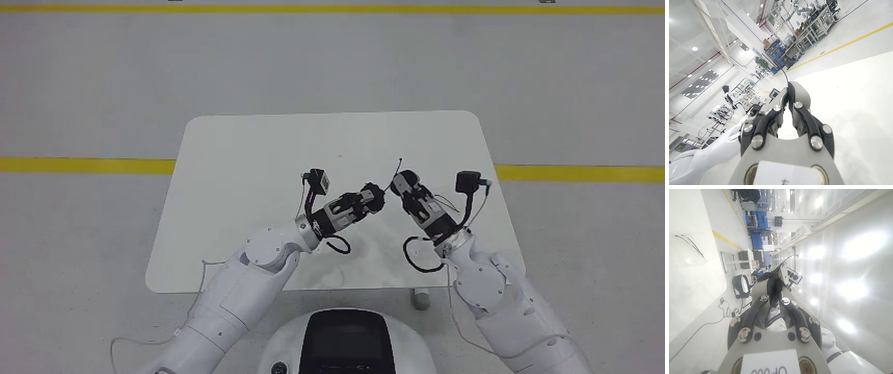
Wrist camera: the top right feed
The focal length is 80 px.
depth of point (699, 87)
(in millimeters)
It's 5299 mm away.
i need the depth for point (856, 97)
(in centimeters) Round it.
Roughly 31 cm from the viewpoint.
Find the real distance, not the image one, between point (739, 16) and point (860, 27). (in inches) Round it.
roughly 208 in
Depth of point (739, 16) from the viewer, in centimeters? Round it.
Somewhere near 405 cm.
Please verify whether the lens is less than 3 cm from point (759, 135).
no
